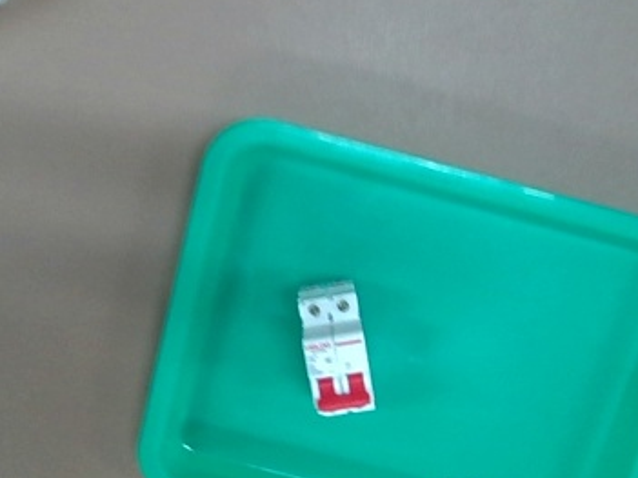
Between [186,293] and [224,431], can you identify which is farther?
[224,431]

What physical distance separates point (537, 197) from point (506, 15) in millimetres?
112

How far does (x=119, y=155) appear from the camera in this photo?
447 mm

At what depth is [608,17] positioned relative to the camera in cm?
43.3

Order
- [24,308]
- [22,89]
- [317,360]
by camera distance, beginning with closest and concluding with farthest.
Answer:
[317,360]
[22,89]
[24,308]

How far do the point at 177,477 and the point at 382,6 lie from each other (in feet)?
1.091

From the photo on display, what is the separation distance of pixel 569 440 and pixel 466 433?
0.071 m

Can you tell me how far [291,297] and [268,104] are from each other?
12.7cm

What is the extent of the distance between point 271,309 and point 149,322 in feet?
0.273

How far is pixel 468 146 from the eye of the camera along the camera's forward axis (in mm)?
449

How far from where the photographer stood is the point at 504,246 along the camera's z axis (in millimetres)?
461

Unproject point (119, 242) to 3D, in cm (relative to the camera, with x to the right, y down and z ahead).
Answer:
(-13.3, 0.2, 45.9)

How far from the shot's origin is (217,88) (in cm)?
43.9

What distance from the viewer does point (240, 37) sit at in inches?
17.04

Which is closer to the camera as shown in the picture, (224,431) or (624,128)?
(624,128)

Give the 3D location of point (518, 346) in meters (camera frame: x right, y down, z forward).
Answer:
(0.133, 0.071, 0.476)

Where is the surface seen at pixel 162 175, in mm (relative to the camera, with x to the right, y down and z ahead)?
(-101, -41, 450)

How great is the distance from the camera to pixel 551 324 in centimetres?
47.3

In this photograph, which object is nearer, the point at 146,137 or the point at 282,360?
the point at 146,137

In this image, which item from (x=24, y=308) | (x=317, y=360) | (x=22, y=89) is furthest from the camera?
(x=24, y=308)

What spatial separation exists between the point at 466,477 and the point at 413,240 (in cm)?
17.5

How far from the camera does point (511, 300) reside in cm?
46.9

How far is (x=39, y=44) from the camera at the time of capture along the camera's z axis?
0.432m
